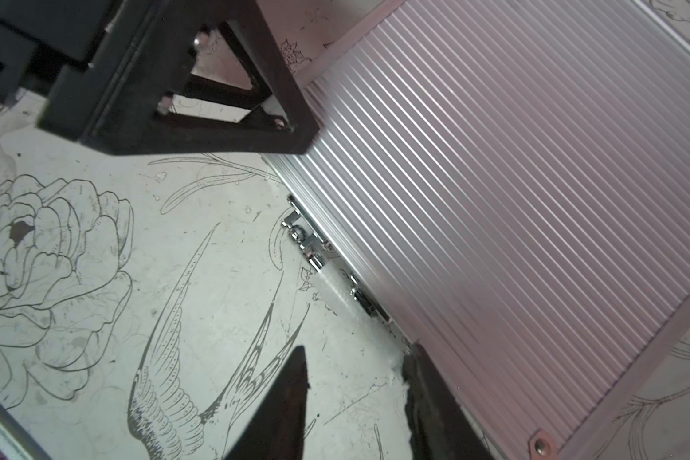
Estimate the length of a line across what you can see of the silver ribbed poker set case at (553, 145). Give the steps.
Actual size ≈ 20.7 cm
Edges: (390, 319), (667, 26)
Size in the image = √((667 − 390)² + (319 − 26)²) = 403 px
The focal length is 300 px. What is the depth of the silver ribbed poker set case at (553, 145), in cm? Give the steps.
Depth = focal length × actual size ÷ size in the image = 300 × 20.7 ÷ 403 = 15.4 cm
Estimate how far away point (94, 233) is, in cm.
19.8
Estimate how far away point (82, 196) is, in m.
0.20
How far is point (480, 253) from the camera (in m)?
0.14
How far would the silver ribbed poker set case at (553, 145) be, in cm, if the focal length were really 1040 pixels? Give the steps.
Depth = focal length × actual size ÷ size in the image = 1040 × 20.7 ÷ 403 = 53.4 cm
